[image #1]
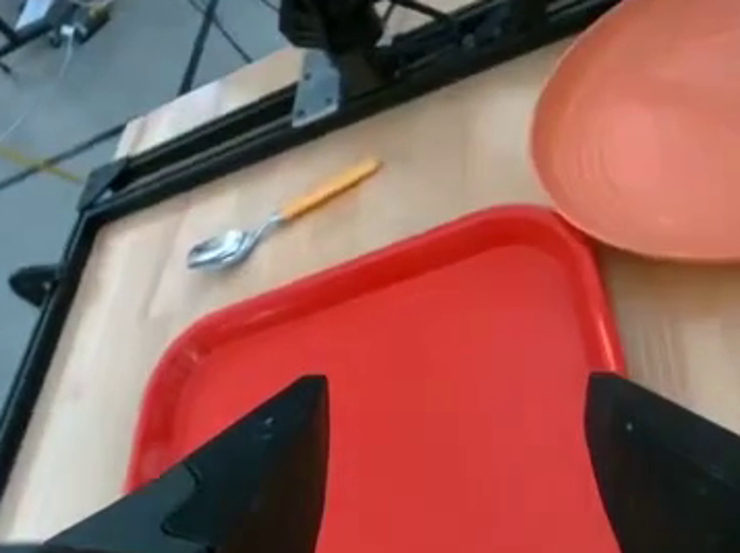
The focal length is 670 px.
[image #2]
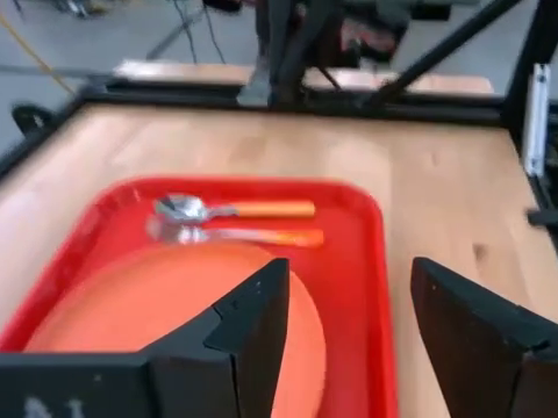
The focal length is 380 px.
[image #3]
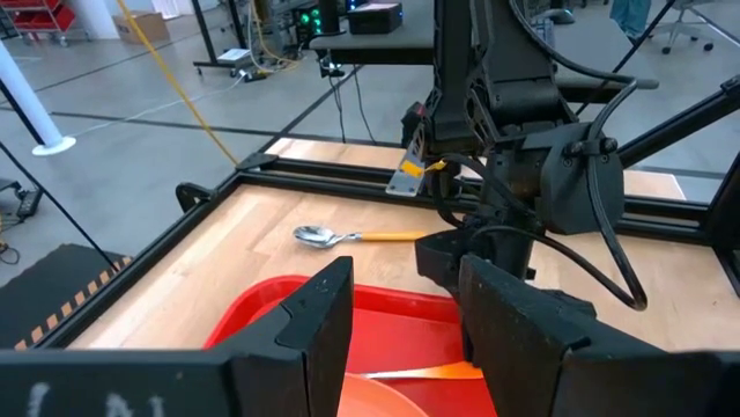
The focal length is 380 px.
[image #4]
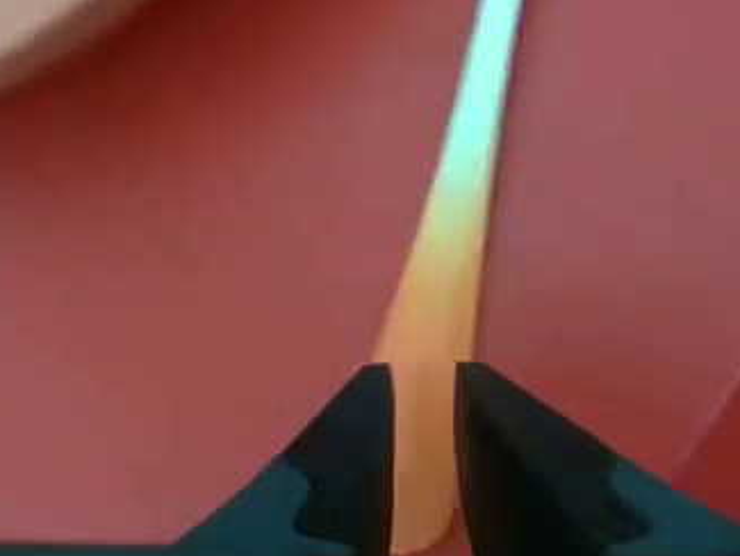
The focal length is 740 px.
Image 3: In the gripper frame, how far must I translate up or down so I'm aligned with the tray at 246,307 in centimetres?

Approximately 20.2 centimetres down.

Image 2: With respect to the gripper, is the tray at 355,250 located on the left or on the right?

Should be right.

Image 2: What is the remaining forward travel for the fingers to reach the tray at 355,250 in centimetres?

Around 29.5 centimetres to go.

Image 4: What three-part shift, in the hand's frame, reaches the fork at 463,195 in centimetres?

1.0 centimetres right, 2.1 centimetres up and 3.0 centimetres forward to get there.

